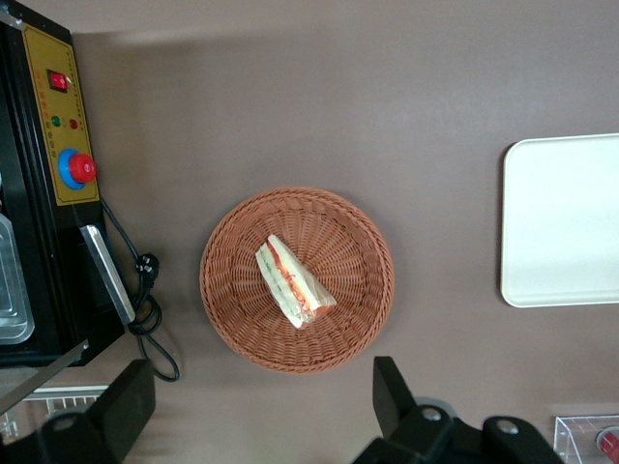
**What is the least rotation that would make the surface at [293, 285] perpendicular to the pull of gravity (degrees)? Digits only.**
42

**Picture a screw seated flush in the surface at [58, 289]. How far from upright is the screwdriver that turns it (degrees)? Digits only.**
59

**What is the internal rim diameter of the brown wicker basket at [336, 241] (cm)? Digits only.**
27.5

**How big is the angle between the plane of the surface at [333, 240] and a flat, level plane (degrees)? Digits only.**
2

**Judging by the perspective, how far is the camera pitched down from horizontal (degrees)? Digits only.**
80

